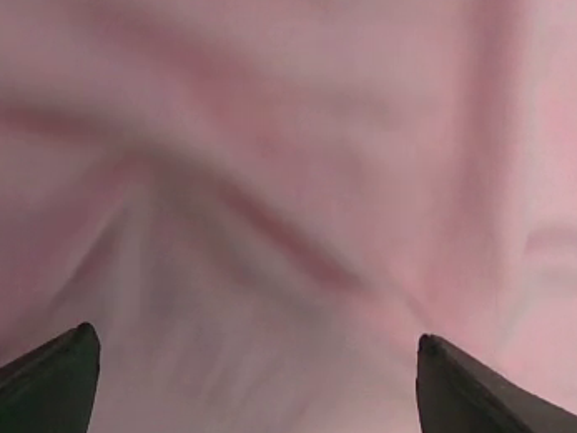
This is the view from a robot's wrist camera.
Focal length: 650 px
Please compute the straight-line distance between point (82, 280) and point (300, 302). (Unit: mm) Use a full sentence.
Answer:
Measured in 3D, the distance from point (82, 280) to point (300, 302) is 66 mm.
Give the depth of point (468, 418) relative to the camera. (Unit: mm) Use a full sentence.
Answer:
Looking through the camera, point (468, 418) is about 107 mm away.
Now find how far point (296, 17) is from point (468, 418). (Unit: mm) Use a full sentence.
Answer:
Point (468, 418) and point (296, 17) sit about 111 mm from each other.
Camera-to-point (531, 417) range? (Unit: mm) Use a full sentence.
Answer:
The distance from the camera to point (531, 417) is 93 mm.
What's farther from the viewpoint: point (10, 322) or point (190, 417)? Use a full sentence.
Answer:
In terms of distance to the camera, between point (10, 322) and point (190, 417) the larger belongs to point (190, 417).
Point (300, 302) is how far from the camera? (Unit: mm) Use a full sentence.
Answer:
The distance from the camera to point (300, 302) comes out to 198 mm.
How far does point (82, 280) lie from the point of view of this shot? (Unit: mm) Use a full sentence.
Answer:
From where the picture was taken, point (82, 280) is about 166 mm away.
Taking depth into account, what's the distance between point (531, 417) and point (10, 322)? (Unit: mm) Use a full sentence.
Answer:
Between point (531, 417) and point (10, 322), the distance is 125 mm.
